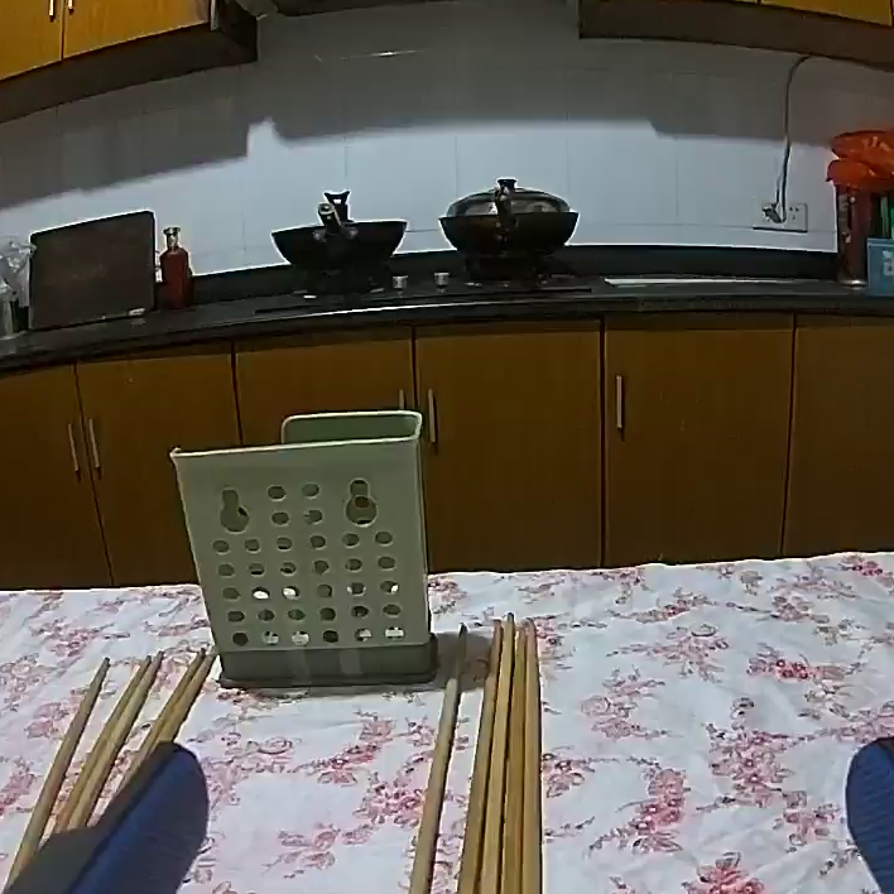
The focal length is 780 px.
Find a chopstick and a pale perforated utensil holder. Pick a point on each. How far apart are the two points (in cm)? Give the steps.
Chopstick: at (446, 724), depth ≈ 38.9 cm
Pale perforated utensil holder: at (306, 536), depth ≈ 40.1 cm
Gap in the image plane ≈ 12.3 cm
Depth gap = 40.1 - 38.9 = 1.2 cm
Total distance = √(gap in the image plane² + depth gap²) = √(12.3² + 1.2²) = 12.4 cm
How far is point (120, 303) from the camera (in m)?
1.888
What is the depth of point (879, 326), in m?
1.551
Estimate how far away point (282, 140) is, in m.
1.848
